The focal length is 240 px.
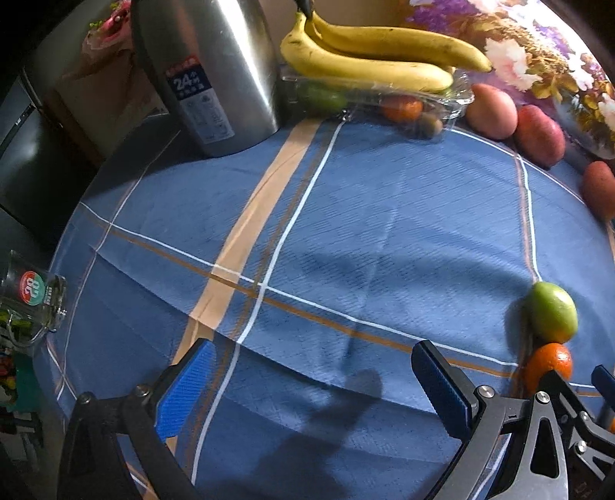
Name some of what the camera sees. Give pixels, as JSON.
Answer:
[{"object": "glass mug", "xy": [31, 296]}, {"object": "steel kettle", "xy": [215, 73]}, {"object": "clear tray", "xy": [454, 104]}]

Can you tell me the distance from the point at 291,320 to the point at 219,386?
0.215ft

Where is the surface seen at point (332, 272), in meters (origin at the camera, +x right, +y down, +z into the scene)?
(0.013, 0.001, 0.147)

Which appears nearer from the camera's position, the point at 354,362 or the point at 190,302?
the point at 354,362

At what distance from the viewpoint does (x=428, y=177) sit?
16.6cm

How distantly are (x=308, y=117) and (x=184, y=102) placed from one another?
0.421 feet

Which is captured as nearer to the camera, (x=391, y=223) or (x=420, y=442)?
(x=420, y=442)

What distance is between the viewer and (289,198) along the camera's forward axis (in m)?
0.175

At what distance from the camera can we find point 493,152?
16.8cm

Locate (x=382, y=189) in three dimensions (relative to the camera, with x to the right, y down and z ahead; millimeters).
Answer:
(54, -62, 167)

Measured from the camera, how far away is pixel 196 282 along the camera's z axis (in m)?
0.160

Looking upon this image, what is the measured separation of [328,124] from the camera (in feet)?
0.670

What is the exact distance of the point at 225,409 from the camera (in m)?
0.125

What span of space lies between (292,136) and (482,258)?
0.199 m

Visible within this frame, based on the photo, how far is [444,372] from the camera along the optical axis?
78 millimetres

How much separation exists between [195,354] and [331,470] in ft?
0.343

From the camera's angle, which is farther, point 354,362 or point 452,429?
point 354,362

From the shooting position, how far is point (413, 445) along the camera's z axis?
101mm
